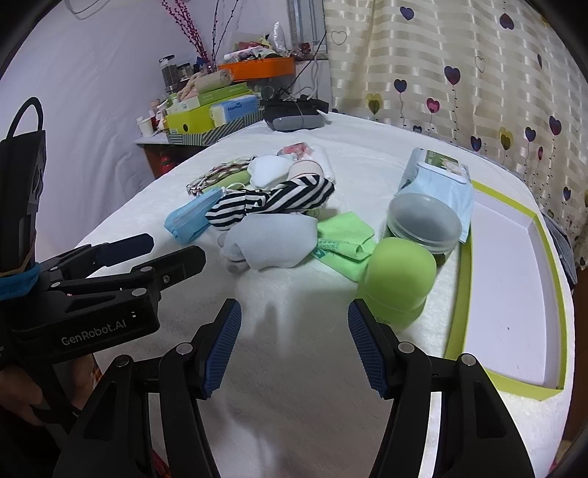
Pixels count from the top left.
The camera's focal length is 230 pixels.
### Looking at this photo, would you say the surface at (145, 352) is nearer to the camera than the surface at (480, 221)?
a) No
b) Yes
b

### is the surface at (375, 306) closer than 3 in to the camera
a) No
b) Yes
a

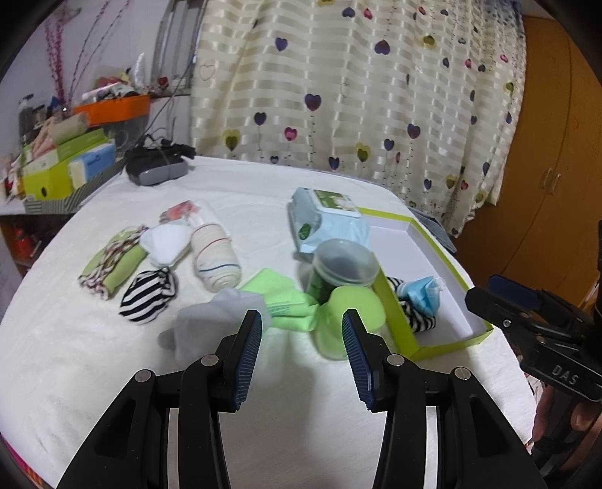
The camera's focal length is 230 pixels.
### Looking at this photo, would you say the surface at (471, 342) is nearer to the camera than the surface at (218, 318)?
a) No
b) Yes
a

### is the surface at (280, 316) closer than 10 in to the camera
a) Yes
b) No
a

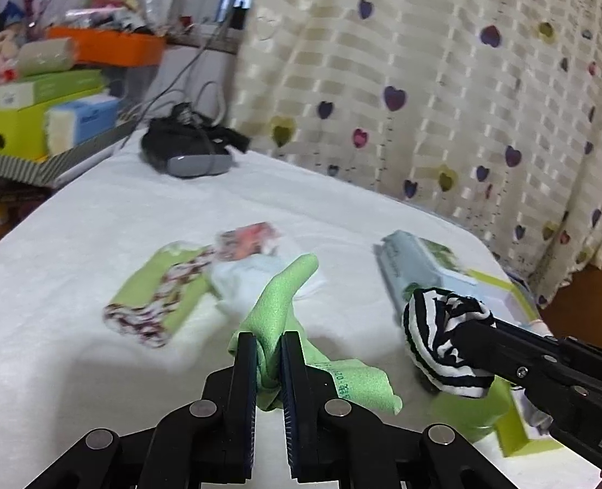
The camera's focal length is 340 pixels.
### Looking at this photo, would you say the surface at (301, 464) is nearer to the camera than the surface at (190, 217)?
a) Yes
b) No
a

### is the surface at (245, 249) closer than 23 in to the camera
a) Yes
b) No
a

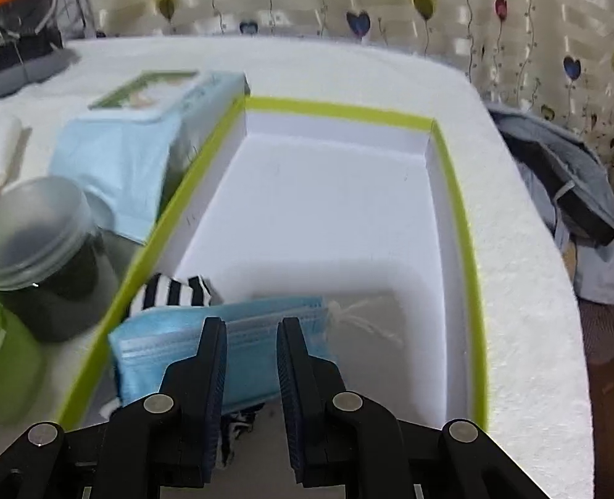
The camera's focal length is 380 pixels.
### Looking at this photo, would you say the surface at (158, 339) is nearer to the camera than the surface at (368, 132)?
a) Yes
b) No
a

### is the surface at (182, 209) closer than 4 in to the camera
a) No
b) Yes
a

